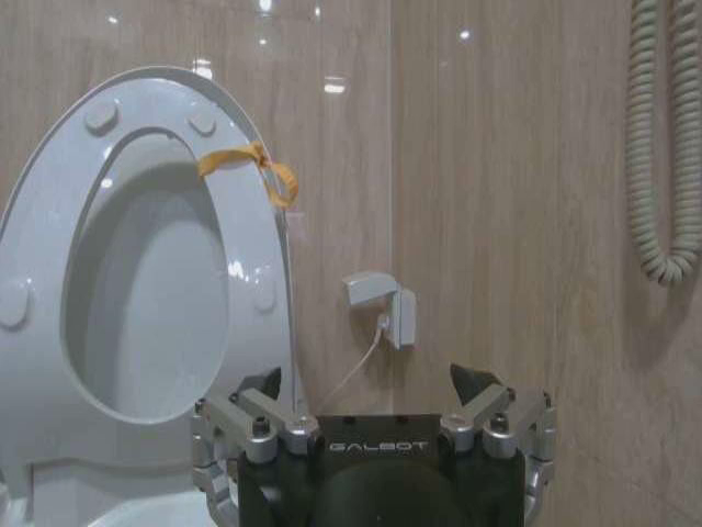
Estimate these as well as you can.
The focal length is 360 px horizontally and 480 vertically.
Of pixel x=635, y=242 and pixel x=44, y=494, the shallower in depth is pixel x=635, y=242.
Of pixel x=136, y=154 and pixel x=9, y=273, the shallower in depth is pixel x=9, y=273.
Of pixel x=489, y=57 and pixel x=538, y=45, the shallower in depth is pixel x=538, y=45.
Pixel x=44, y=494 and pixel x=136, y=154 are 35.3 cm apart.
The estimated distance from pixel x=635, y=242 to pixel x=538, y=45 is 24.6 cm.
